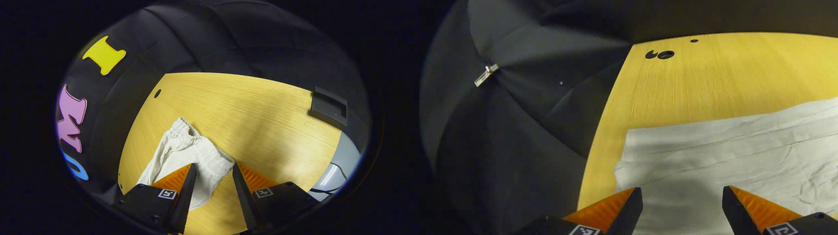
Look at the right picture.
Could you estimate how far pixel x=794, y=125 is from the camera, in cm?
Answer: 19.0 cm.
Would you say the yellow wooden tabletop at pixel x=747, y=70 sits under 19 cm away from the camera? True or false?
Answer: False.
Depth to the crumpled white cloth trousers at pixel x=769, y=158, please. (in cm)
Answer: 18.5 cm.
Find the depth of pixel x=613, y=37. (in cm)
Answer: 56.2 cm.
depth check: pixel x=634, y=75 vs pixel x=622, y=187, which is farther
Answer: Pixel x=634, y=75.
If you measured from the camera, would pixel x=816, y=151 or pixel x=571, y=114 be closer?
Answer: Pixel x=816, y=151.
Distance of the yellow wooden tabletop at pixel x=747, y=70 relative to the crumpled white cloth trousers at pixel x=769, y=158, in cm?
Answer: 25.7 cm.
